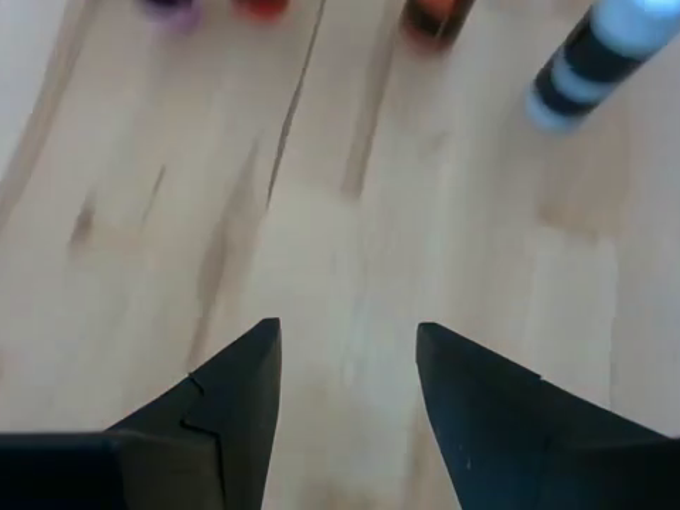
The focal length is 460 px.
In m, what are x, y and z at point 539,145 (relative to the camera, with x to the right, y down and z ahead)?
(0.105, -0.058, 0.250)

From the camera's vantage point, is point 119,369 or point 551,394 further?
point 119,369

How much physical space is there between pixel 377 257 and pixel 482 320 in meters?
0.06

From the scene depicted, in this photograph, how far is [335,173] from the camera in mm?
233

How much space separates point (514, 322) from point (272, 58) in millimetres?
184

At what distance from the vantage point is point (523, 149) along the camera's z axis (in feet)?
0.82

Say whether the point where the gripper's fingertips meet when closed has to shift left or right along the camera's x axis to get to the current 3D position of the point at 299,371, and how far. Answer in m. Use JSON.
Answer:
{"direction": "left", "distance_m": 0.021}

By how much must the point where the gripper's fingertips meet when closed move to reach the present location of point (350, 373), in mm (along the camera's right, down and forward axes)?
(2, 33, 97)

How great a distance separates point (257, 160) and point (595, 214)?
0.573 ft

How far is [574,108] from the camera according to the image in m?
0.24

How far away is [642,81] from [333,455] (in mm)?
262

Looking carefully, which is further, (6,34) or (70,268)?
(6,34)

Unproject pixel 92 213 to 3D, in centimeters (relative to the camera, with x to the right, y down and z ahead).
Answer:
(-12.0, -2.0, 21.3)

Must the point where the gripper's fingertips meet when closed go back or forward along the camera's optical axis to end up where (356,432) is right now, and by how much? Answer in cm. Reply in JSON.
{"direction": "forward", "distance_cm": 9.1}

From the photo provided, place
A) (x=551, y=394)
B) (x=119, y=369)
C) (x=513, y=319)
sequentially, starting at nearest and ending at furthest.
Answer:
1. (x=551, y=394)
2. (x=119, y=369)
3. (x=513, y=319)

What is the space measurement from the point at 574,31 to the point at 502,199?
8.1cm

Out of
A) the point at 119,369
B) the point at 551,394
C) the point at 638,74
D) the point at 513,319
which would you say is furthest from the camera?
the point at 638,74

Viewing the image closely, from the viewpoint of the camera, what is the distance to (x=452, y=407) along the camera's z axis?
8.8 cm

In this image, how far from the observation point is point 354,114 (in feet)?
0.80

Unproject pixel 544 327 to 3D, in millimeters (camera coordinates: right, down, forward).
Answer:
(96, 35, 223)

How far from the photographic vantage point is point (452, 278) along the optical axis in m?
0.23

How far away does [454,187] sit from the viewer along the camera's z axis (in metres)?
0.24

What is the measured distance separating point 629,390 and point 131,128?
0.27 meters

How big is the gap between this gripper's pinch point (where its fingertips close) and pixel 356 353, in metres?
0.10

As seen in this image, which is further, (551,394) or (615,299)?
(615,299)

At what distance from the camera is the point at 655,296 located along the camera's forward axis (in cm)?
23.3

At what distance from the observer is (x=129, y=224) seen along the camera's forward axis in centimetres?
21.4
